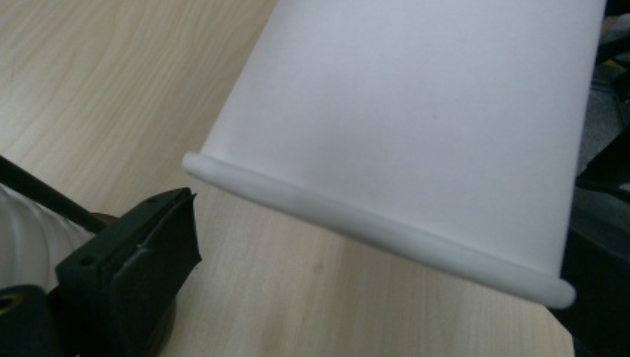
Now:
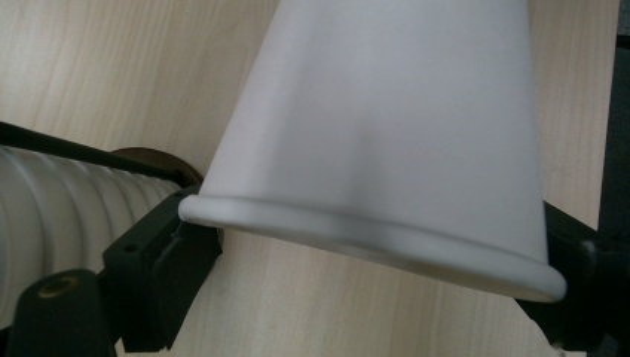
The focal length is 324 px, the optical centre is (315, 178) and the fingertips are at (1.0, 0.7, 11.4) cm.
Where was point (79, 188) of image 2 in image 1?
[25, 230]
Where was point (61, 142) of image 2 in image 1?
[23, 174]
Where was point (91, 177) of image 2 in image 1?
[43, 225]
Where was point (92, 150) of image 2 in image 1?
[54, 192]
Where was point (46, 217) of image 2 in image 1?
out of view
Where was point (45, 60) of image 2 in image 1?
[19, 120]
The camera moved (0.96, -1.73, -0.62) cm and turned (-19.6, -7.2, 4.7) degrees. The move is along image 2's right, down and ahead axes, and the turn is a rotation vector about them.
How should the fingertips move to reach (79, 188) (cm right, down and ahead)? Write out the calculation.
In image 1: (25, 230)
Lens distortion: small
With the camera's turn undone = (25, 230) rotated by (19.6, 7.2, -4.7) degrees = (93, 138)
Parallax in y = 138 − 188 = -50 px
Pixels from centre = 138 − 178 = -40 px
Depth = (focal length × move down − pixels from centre × move ahead) / parallax = (324 × (-1.73) − (-40) × (-0.62)) / (-50) = (-560.52 − 24.8) / (-50) = -585.32 / (-50) = 11.7 cm
Right of the camera = (x − centre x) × depth / focal length = (79 − 315) × 11.7 / 324 = -8.5 cm
Down from the camera = (y − centre y) × depth / focal length = (188 − 178) × 11.7 / 324 = 0.4 cm
From the fingertips = (right, down, depth) − fingertips = (-8.5, 0.4, 11.7) − (1.0, 0.7, 11.4) = (-9.5, -0.3, 0.3) cm
If I closed now, would that point be between the fingertips? no
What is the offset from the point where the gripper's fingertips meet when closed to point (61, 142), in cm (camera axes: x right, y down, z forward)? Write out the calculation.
In image 1: (23, 174)
Lens distortion: small
With the camera's turn undone = (23, 174) rotated by (19.6, 7.2, -4.7) degrees = (74, 86)
Parallax in y = 86 − 142 = -56 px
Pixels from centre = 86 − 178 = -92 px
Depth = (focal length × move down − pixels from centre × move ahead) / parallax = (324 × (-1.73) − (-92) × (-0.62)) / (-56) = (-560.52 − 57.04) / (-56) = -617.56 / (-56) = 11.0 cm
Right of the camera = (x − centre x) × depth / focal length = (61 − 315) × 11.0 / 324 = -8.6 cm
Down from the camera = (y − centre y) × depth / focal length = (142 − 178) × 11.0 / 324 = -1.2 cm
From the fingertips = (right, down, depth) − fingertips = (-8.6, -1.2, 11.0) − (1.0, 0.7, 11.4) = (-9.6, -1.9, -0.4) cm
If I closed now, would that point be between the fingertips? no
